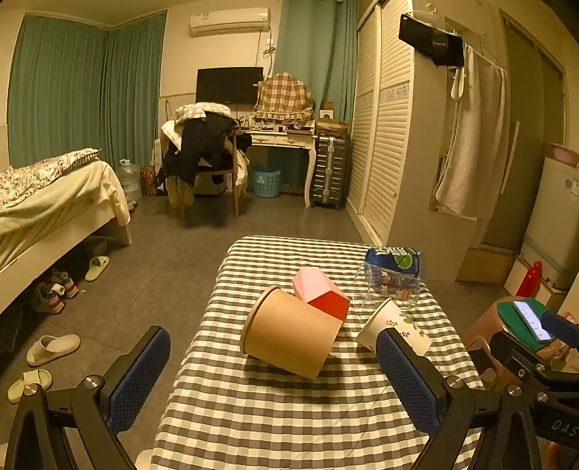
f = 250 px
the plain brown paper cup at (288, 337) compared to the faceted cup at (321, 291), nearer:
the plain brown paper cup
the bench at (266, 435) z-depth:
0.18m
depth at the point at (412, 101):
1.02m
